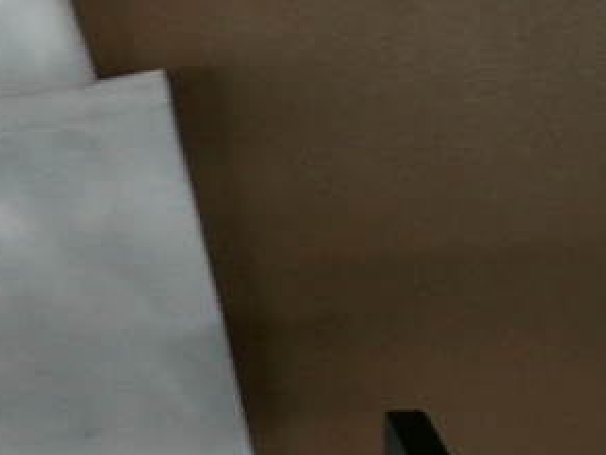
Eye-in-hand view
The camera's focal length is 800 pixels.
> How much is the distance from point (559, 141) to the bare brown table at (530, 50)? Use m. Digits only.
0.027
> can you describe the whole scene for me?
a plain brown surface fills most of the view, and it's dimly lit. on the left there's a pale, greyish-white flat item with a straight edge, with another pale piece partly visible above it. a small dark tip pokes in at the bottom, probably part of the gripper.
> How far away from the viewer does the bare brown table at (530, 50) sit? Use m. Digits only.
0.233
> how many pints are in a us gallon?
there are 8 pints in a us gallon.
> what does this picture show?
it's a dim close-up of a brown surface with a pale, fabric- or paper-like item along the left side and a small dark tip at the bottom.
> How far are point (11, 143) and point (361, 68) from each other? Use m. Digits only.
0.105
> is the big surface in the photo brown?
yes, it's brown
> How far off is point (559, 141) from whoever took this picture? Use m. Digits only.
0.238
